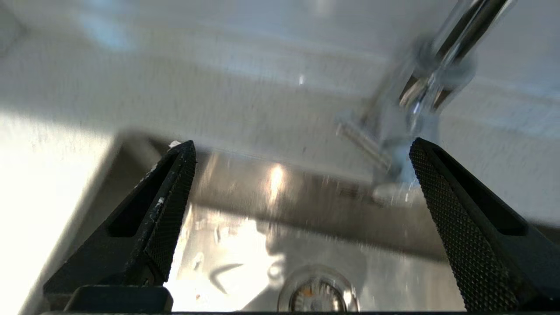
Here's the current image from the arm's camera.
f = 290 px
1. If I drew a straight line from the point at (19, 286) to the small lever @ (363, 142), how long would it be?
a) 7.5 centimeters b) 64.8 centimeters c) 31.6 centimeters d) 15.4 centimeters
c) 31.6 centimeters
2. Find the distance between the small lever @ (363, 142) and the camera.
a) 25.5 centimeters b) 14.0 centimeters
a) 25.5 centimeters
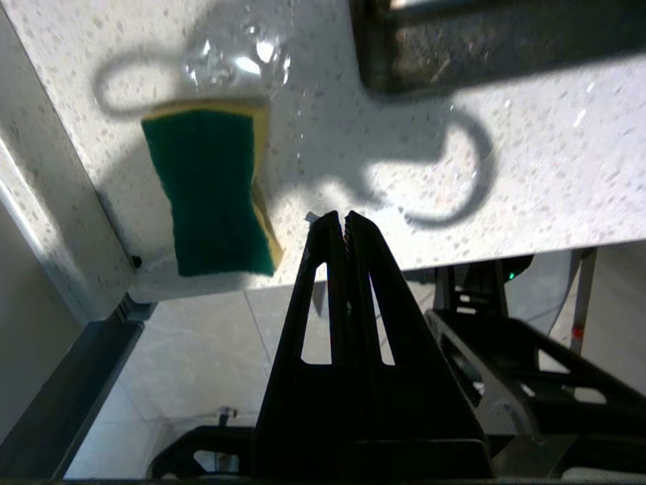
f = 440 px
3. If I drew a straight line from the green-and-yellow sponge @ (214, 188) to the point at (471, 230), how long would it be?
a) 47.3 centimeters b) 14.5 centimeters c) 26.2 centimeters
b) 14.5 centimeters
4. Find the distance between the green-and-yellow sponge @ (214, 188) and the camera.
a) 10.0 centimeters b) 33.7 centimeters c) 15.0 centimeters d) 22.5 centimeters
d) 22.5 centimeters
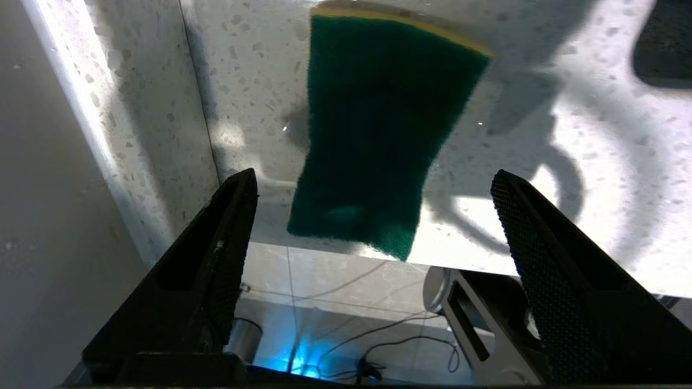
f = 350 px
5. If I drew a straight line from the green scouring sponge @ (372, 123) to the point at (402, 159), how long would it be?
1.8 centimeters.
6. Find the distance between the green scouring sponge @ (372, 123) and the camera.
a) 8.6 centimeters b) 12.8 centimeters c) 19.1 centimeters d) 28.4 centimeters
b) 12.8 centimeters
